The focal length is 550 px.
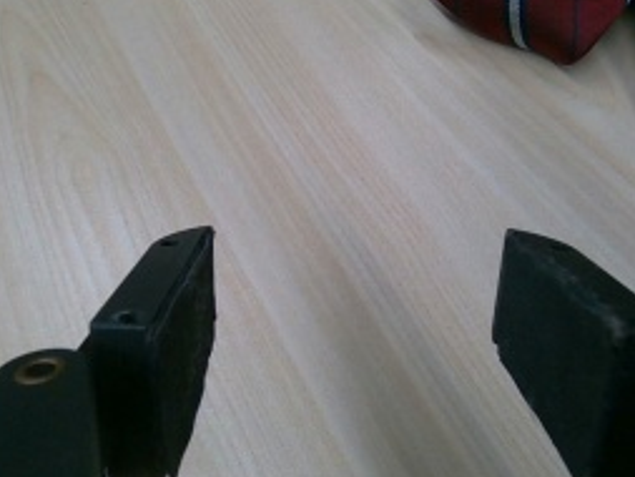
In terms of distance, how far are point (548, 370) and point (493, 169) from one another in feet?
0.35

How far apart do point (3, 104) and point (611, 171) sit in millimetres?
229

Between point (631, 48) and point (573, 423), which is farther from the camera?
point (631, 48)

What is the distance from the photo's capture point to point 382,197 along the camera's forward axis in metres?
0.18

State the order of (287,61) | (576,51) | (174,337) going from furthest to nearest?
(287,61) → (576,51) → (174,337)

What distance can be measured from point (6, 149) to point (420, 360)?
17.6cm

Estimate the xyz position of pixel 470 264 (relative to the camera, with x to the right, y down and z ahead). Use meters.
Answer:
(0.047, 0.008, 0.170)

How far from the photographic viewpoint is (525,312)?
0.303 ft

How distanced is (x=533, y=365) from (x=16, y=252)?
179 millimetres

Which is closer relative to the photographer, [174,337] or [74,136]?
[174,337]

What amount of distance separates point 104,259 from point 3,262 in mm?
39

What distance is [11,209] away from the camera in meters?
0.20

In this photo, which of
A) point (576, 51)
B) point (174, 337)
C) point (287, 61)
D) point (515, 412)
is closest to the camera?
point (174, 337)

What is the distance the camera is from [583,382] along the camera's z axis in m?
0.08

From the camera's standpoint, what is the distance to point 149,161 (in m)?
0.20

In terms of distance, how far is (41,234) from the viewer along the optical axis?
19.6 cm

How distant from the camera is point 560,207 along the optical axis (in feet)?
0.56

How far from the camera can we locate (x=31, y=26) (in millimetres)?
232

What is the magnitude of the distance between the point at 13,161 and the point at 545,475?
21.1cm

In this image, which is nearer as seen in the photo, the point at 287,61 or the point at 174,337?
the point at 174,337

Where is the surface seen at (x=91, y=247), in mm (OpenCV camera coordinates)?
(-80, 3, 191)

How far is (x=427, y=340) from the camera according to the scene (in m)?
0.16

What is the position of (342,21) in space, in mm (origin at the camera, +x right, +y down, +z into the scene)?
(10, -84, 208)
